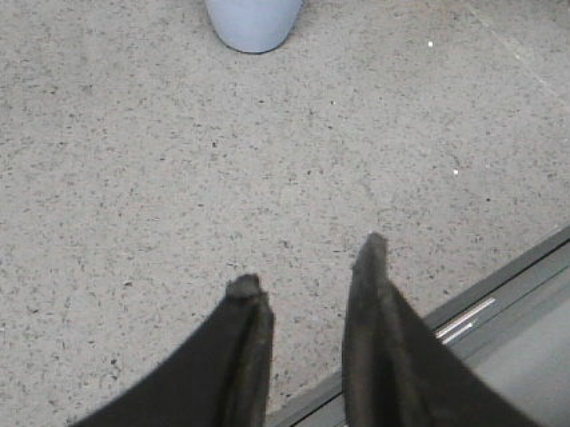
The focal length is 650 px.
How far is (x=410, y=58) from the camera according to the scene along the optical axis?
18.27 inches

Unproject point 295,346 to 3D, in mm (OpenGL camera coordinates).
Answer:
(6, -70, -353)

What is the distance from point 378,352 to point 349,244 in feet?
0.950

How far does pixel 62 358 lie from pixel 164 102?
171 mm

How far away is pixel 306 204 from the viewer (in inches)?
15.62

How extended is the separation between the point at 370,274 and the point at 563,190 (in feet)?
1.126

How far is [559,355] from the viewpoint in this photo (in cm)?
116.2

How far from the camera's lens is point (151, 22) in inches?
18.18

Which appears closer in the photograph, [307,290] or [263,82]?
[307,290]

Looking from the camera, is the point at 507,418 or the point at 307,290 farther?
the point at 307,290

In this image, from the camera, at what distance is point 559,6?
0.504 metres

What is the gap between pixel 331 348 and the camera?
1.161ft

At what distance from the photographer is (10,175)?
0.392 metres

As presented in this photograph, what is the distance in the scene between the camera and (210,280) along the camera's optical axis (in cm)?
36.8

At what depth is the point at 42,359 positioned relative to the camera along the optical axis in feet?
1.120

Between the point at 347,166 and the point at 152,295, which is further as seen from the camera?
the point at 347,166

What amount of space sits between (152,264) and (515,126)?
25.7cm

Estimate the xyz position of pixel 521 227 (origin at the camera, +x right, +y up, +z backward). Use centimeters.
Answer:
(14.6, -0.9, -40.0)

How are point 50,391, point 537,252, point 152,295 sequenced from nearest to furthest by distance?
point 50,391 < point 152,295 < point 537,252

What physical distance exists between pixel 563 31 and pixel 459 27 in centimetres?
8.3

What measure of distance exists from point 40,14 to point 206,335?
424mm

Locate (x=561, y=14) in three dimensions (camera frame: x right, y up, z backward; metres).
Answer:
(0.218, 0.157, -0.500)

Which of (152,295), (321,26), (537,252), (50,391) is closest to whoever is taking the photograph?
(50,391)
